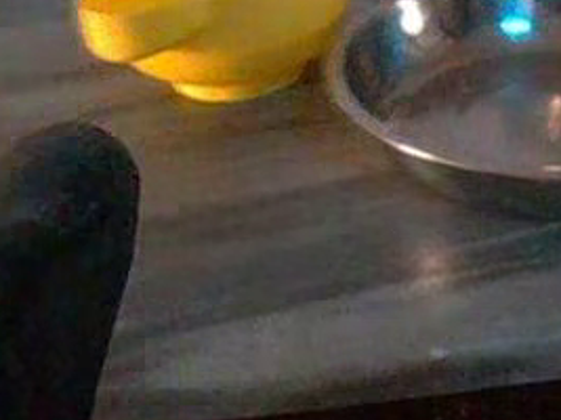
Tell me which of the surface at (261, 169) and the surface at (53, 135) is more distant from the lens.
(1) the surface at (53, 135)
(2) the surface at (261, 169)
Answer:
(2)
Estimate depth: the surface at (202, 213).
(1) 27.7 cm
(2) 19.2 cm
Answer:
(1)
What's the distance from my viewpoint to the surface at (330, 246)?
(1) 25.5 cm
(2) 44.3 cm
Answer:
(1)
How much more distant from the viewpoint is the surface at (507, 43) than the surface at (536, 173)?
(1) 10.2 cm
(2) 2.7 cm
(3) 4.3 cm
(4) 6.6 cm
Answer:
(1)
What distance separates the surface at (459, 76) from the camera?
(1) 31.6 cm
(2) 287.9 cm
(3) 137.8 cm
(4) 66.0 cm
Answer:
(1)
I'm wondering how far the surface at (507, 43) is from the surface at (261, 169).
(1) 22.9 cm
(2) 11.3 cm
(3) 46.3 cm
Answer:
(2)
